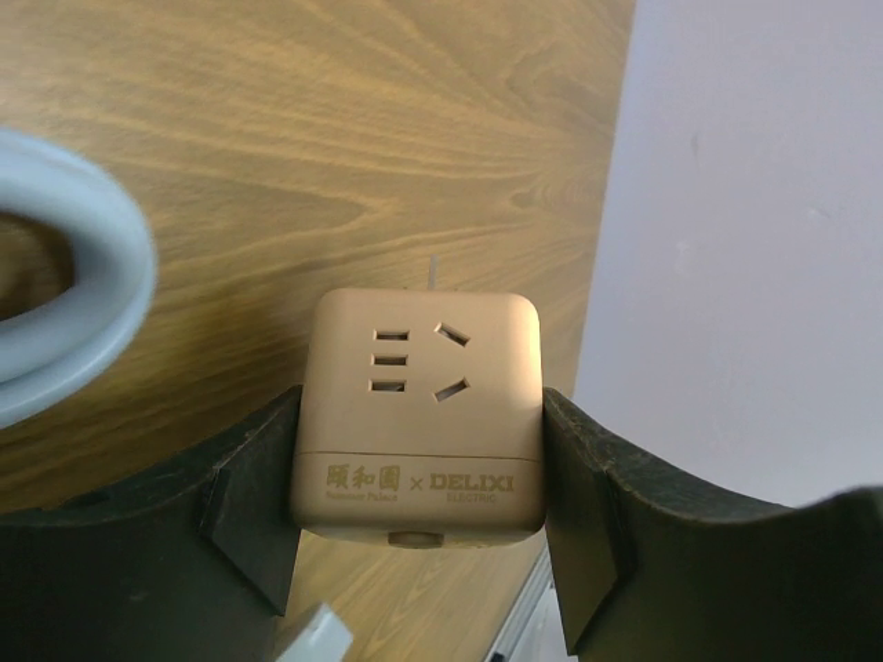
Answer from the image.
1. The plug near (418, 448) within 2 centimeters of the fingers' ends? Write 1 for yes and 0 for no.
0
